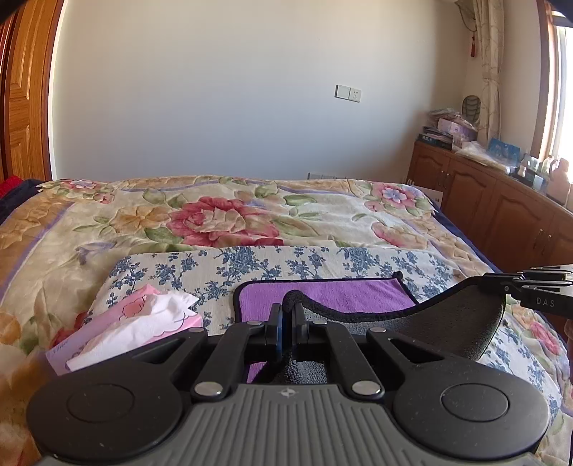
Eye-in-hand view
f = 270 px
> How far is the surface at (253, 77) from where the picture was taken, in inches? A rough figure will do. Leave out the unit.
50
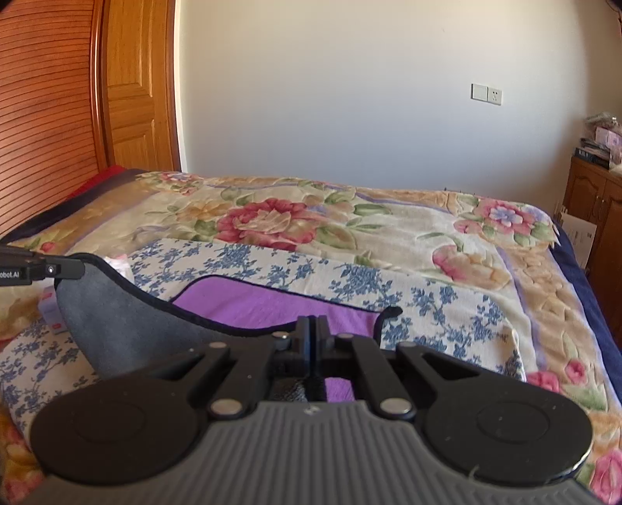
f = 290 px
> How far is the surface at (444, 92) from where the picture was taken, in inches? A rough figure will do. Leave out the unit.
47
